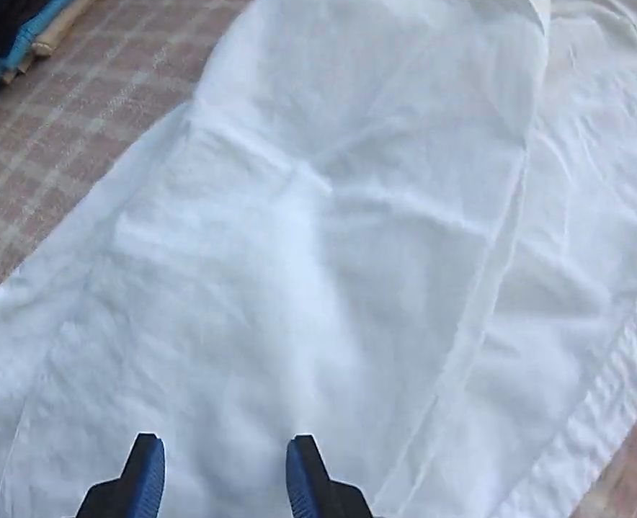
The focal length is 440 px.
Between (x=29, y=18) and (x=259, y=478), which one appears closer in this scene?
(x=259, y=478)

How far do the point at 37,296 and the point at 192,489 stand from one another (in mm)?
109

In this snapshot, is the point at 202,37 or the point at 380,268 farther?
the point at 202,37

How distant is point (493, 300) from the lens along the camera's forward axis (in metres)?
0.133

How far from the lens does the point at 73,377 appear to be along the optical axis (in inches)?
5.14

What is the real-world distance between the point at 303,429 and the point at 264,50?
0.492 feet

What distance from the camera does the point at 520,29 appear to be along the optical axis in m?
0.163

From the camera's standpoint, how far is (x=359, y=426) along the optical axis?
11.9cm

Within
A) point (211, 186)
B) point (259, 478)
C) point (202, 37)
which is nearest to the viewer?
point (259, 478)

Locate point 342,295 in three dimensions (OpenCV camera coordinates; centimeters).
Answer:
(0.7, 1.1, 13.5)

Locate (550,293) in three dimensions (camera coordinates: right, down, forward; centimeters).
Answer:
(7.8, 0.8, 13.4)

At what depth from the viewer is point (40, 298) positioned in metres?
0.159

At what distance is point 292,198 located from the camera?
0.150m

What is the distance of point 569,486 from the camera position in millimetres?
107

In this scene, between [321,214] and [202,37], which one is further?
[202,37]

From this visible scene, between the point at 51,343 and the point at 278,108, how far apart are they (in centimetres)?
12.8

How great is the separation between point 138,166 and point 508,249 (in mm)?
151

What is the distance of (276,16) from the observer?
18.0cm

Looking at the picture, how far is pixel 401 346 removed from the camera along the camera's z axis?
12.6 cm

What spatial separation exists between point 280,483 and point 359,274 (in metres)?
0.066

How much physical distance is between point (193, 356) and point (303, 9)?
156 mm

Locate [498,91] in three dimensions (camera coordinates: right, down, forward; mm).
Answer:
(72, -66, 154)

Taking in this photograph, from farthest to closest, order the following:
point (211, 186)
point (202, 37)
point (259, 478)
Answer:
point (202, 37)
point (211, 186)
point (259, 478)
